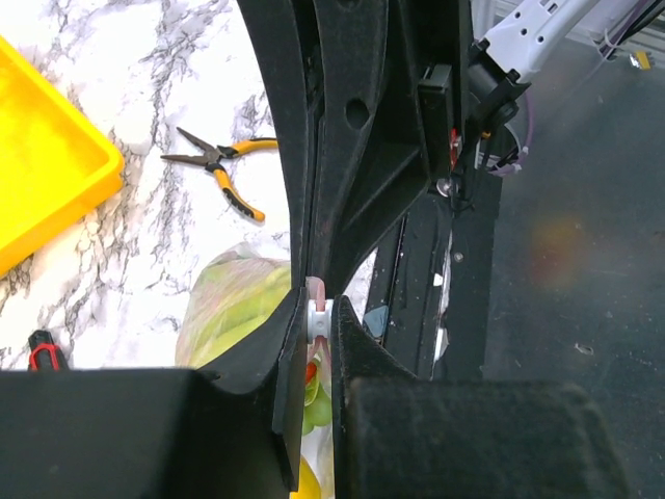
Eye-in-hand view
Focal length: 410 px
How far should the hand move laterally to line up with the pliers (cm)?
left: 14.3
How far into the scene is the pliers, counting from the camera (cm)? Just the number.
49.8
